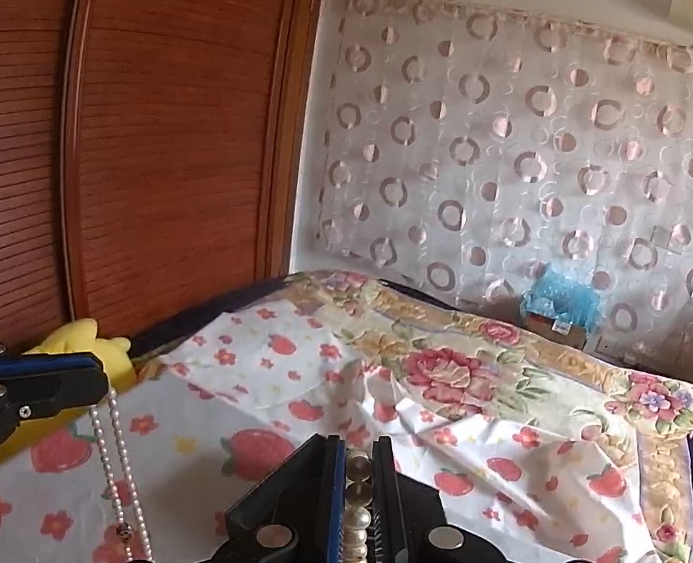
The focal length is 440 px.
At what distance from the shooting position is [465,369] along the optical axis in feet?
3.893

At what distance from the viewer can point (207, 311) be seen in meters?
1.202

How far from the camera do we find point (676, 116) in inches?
57.32

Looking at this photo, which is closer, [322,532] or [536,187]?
[322,532]

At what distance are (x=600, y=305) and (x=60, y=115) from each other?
217.2 cm

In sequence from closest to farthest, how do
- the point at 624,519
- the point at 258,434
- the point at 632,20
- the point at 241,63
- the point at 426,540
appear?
1. the point at 426,540
2. the point at 258,434
3. the point at 624,519
4. the point at 241,63
5. the point at 632,20

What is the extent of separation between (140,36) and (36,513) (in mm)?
974

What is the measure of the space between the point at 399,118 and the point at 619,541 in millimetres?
2030

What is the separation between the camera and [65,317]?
900mm

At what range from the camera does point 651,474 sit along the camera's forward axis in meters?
0.795

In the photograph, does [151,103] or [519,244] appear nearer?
[151,103]

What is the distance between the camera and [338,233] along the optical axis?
2.441m

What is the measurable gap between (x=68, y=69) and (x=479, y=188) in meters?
1.783

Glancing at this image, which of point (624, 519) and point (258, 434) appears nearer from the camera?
point (258, 434)

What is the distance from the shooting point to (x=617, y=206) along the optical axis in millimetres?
1724

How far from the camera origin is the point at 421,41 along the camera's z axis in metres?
1.955

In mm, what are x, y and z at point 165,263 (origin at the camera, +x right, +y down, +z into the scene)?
(-491, -58, 1129)

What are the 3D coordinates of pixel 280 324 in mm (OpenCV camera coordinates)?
(-182, 117, 1203)

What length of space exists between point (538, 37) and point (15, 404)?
2.210m

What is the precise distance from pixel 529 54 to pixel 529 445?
68.00 inches

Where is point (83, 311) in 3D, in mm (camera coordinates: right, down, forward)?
(-621, 52, 906)

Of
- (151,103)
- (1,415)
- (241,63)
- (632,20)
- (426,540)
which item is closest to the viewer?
(426,540)

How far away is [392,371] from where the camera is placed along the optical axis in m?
1.074
